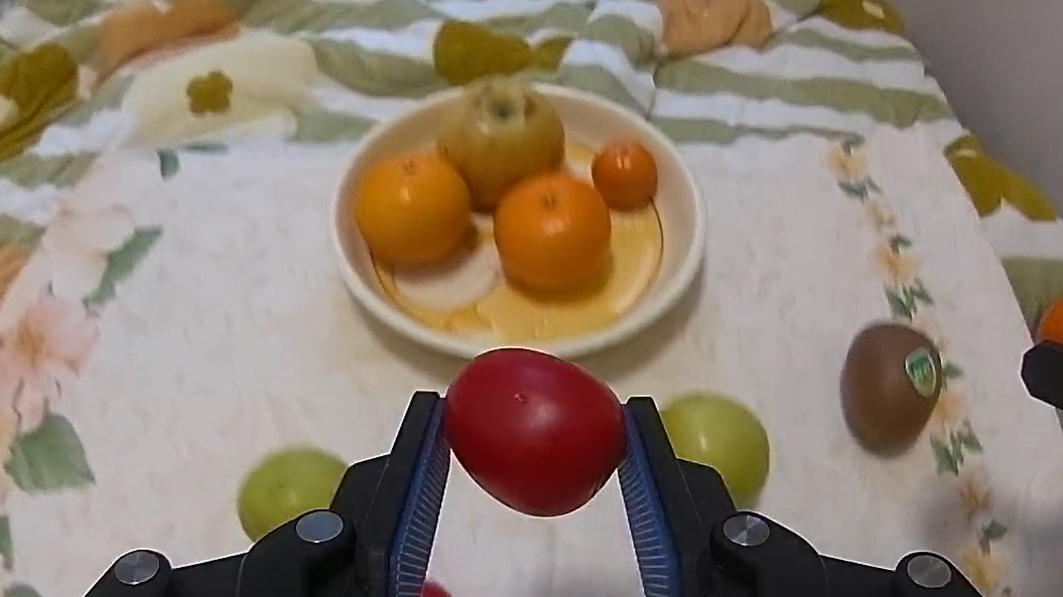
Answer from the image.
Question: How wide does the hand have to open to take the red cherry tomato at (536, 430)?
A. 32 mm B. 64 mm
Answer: A

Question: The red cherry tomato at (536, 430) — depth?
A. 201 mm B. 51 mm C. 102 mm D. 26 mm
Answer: C

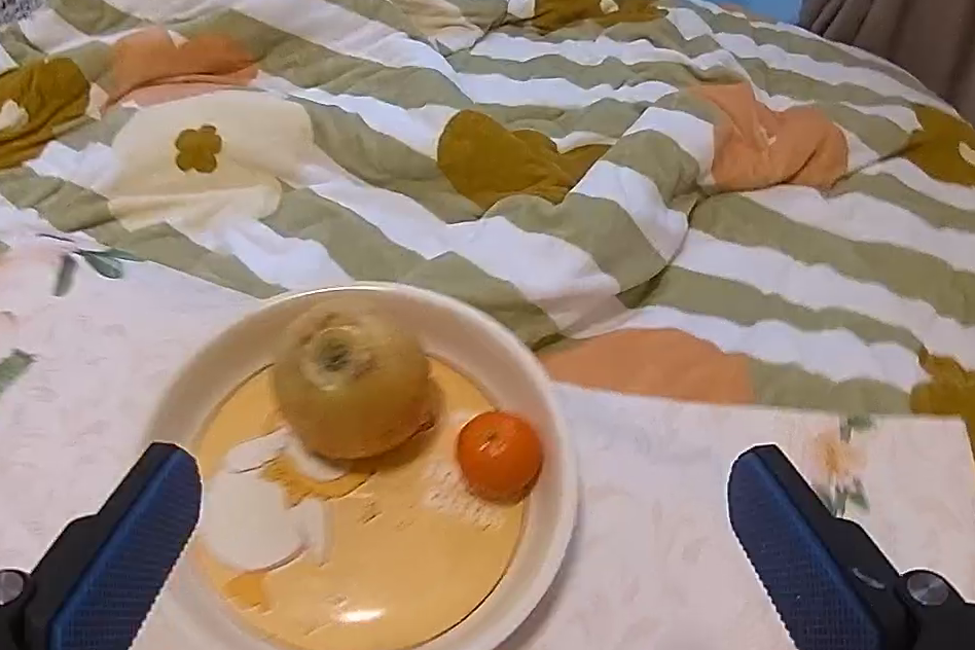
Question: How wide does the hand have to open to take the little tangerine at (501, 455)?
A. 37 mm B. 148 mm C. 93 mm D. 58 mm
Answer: A

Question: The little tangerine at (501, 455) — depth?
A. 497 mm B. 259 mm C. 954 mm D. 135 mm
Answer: B

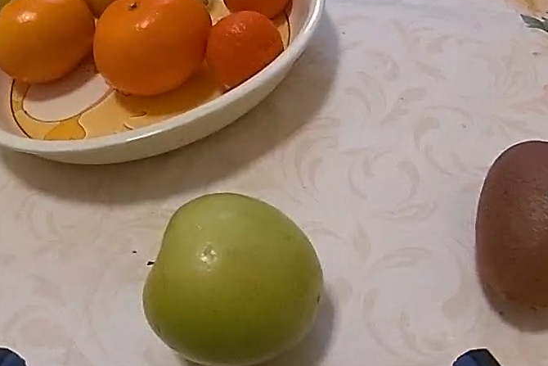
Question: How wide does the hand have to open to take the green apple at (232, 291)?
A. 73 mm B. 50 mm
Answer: B

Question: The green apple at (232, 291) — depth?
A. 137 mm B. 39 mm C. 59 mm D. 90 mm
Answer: A

